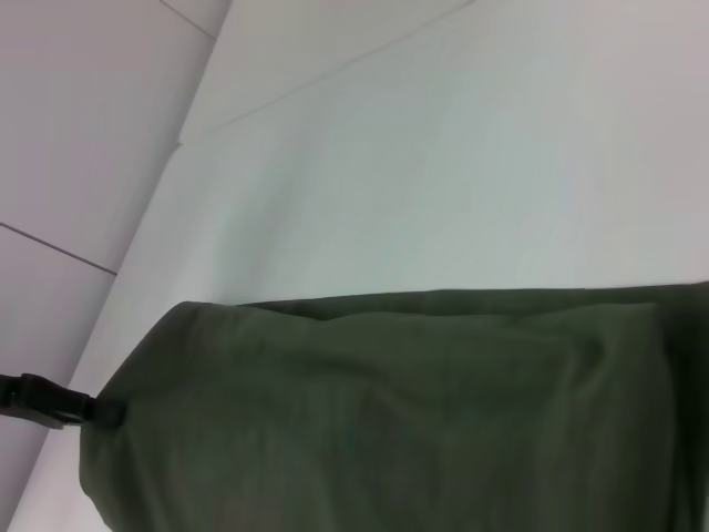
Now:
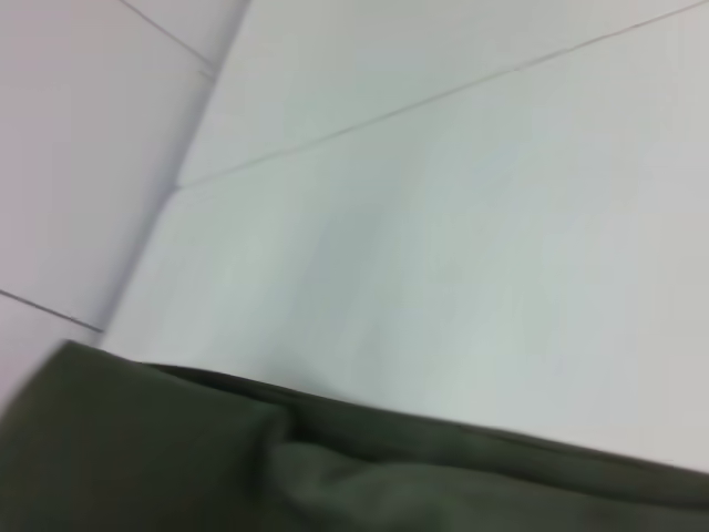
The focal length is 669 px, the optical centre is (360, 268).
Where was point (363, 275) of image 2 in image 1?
[327, 192]
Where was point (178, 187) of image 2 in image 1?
[179, 144]
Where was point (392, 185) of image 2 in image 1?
[353, 118]
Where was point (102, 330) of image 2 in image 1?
[116, 273]
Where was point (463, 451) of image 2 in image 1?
[388, 301]
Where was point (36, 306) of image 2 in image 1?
[55, 248]
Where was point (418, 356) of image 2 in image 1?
[363, 245]
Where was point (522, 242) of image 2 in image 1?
[443, 148]
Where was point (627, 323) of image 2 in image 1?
[508, 194]
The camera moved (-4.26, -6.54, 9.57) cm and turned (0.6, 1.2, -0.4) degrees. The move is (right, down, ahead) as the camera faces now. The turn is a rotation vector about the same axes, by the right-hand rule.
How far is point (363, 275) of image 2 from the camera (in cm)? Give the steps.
In image 1: (327, 192)
Lens distortion: small
Corrected for the turn = (327, 192) rotated by (-0.6, -1.2, 0.4) degrees = (313, 199)
Disparity in y = 199 - 275 = -76 px
Pixels from centre = 199 - 268 = -69 px
Depth = (focal length * move down - pixels from centre * move ahead) / disparity = (669 * (-6.54) - (-69) * 9.57) / (-76) = (-4375.26 - (-660.33)) / (-76) = -3714.93 / (-76) = 48.9 cm
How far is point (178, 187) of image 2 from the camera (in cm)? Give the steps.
In image 1: (179, 144)
Lens distortion: small
Corrected for the turn = (179, 144) rotated by (-0.6, -1.2, 0.4) degrees = (165, 149)
Disparity in y = 149 - 187 = -38 px
Pixels from centre = 149 - 268 = -119 px
Depth = (focal length * move down - pixels from centre * move ahead) / disparity = (669 * (-6.54) - (-119) * 9.57) / (-38) = (-4375.26 - (-1138.83)) / (-38) = -3236.43 / (-38) = 85.2 cm
